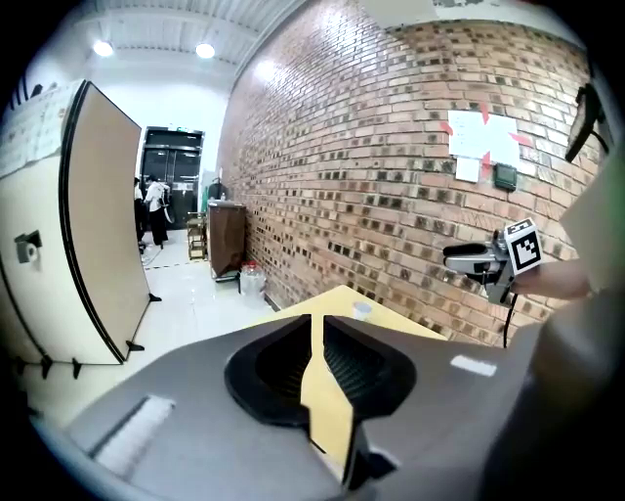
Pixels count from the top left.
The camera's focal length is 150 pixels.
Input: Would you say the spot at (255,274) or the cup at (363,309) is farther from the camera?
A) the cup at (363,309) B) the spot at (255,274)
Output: B
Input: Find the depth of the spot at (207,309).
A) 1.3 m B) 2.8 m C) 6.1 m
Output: A
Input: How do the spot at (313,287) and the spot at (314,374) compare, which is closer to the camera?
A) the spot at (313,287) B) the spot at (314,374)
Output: B
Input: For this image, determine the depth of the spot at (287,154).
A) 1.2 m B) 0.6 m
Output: A
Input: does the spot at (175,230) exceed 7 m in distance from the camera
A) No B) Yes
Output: A
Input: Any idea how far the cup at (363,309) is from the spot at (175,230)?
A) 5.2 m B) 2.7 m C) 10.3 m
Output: A
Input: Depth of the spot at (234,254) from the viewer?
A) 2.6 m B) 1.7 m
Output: B
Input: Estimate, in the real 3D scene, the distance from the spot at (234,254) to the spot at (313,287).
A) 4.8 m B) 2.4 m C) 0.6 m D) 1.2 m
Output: D
